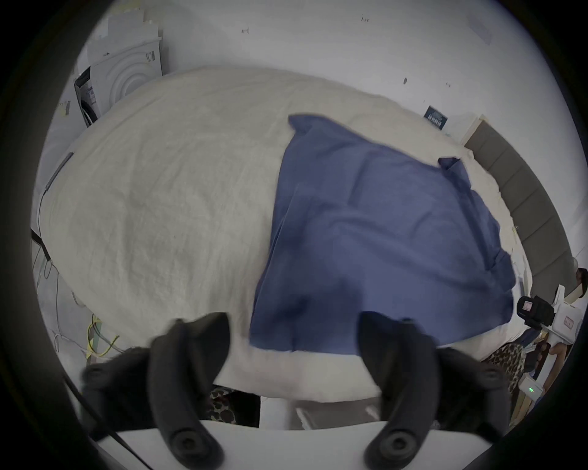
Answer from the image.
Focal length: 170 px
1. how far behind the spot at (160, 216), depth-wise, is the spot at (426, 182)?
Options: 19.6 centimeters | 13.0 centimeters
13.0 centimeters
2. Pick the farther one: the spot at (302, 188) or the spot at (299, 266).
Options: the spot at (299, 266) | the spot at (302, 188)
the spot at (302, 188)
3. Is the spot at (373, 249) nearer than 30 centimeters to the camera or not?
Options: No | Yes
Yes
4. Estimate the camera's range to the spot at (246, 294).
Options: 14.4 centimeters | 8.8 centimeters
14.4 centimeters
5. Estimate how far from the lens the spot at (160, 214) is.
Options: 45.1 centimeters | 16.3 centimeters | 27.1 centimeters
16.3 centimeters
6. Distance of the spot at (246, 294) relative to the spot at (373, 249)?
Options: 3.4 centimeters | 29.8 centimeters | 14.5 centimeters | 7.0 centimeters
14.5 centimeters
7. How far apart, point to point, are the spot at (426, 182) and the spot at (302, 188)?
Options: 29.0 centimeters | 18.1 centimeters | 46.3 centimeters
29.0 centimeters
